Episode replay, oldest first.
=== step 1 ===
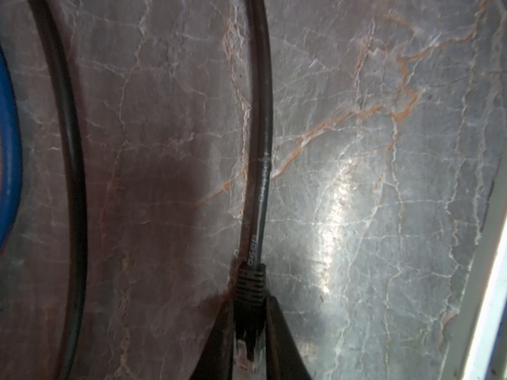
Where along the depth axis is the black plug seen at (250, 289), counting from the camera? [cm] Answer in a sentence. The z-distance from the camera to the black plug seen at (250, 289) is 9.2 centimetres.
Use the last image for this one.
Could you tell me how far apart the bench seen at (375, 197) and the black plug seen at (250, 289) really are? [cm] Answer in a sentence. The bench seen at (375, 197) and the black plug seen at (250, 289) are 6.6 centimetres apart.
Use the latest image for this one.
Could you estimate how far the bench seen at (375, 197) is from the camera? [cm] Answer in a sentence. The depth at the bench seen at (375, 197) is 9.5 centimetres.
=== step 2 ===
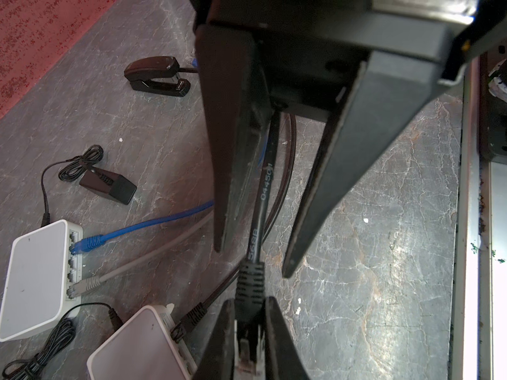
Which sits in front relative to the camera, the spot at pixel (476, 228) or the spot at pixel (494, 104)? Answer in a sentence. For the spot at pixel (476, 228) versus the spot at pixel (494, 104), closer to the camera is the spot at pixel (476, 228).
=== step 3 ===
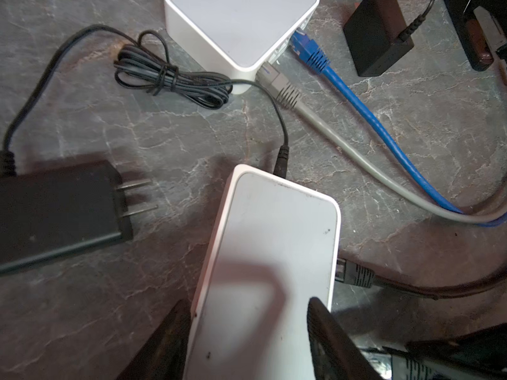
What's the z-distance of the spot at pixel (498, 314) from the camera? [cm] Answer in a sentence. The estimated depth of the spot at pixel (498, 314) from the camera is 18.5 centimetres.
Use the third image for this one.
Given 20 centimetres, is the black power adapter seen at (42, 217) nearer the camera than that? yes
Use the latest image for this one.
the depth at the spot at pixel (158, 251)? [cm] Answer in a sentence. In camera coordinates, the spot at pixel (158, 251) has a depth of 11.6 centimetres.
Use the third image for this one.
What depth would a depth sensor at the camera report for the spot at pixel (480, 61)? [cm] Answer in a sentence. In camera coordinates, the spot at pixel (480, 61) has a depth of 24.9 centimetres.
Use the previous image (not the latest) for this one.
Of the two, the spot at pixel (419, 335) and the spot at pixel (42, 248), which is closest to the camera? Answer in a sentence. Out of the spot at pixel (419, 335) and the spot at pixel (42, 248), closest to the camera is the spot at pixel (419, 335).
